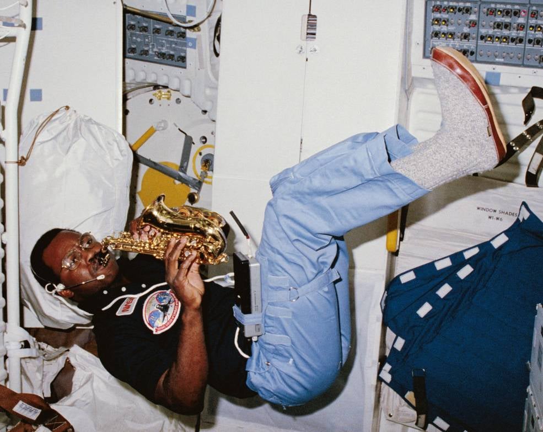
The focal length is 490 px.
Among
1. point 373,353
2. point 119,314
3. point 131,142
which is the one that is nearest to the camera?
point 119,314

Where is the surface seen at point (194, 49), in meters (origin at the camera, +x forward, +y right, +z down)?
(2.82, -0.44, -0.95)

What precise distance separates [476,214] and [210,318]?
1.42 meters

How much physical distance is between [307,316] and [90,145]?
1.43m

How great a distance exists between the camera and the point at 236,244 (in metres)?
2.49

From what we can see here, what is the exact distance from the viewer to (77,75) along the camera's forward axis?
2557 millimetres

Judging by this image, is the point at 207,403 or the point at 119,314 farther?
the point at 207,403

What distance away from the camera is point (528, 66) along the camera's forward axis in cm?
220

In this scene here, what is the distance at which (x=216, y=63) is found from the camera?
2.81 metres

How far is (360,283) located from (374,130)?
73 cm

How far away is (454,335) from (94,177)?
187 cm

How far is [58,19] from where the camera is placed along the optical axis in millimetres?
2533

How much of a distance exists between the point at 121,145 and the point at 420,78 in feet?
4.90

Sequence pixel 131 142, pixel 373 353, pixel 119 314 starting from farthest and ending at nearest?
1. pixel 131 142
2. pixel 373 353
3. pixel 119 314

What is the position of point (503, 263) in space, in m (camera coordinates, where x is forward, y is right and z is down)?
(2.21, 1.04, 0.21)

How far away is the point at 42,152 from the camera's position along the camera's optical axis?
2.41 meters

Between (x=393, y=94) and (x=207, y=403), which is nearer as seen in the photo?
(x=393, y=94)

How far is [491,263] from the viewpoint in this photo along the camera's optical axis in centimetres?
225

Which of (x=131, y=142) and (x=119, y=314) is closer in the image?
(x=119, y=314)

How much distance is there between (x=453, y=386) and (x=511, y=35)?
1588mm

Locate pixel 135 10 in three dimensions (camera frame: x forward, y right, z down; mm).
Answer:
(2768, -761, -1150)

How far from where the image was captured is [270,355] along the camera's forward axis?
1.84m

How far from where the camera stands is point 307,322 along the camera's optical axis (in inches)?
69.2
